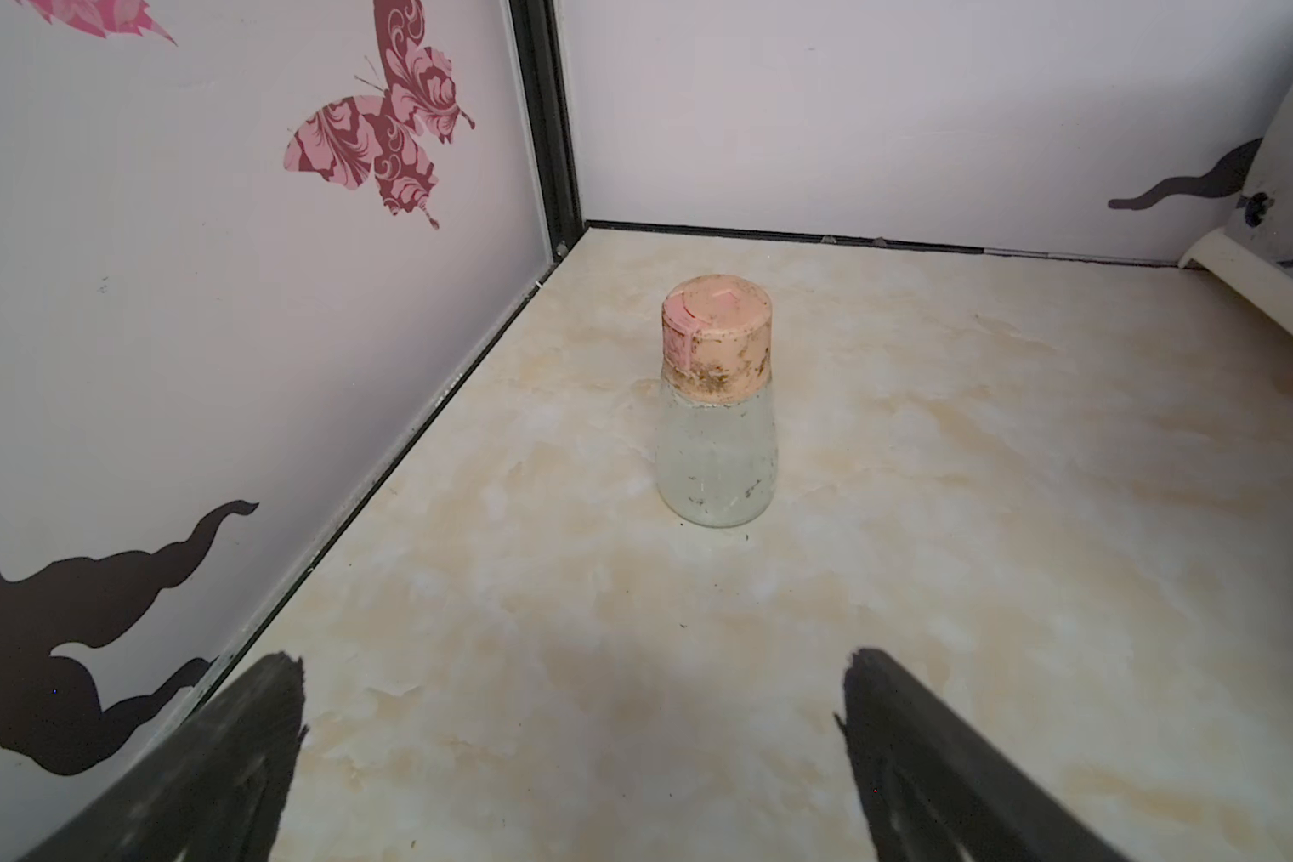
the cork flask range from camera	244 millimetres
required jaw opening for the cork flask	48 millimetres
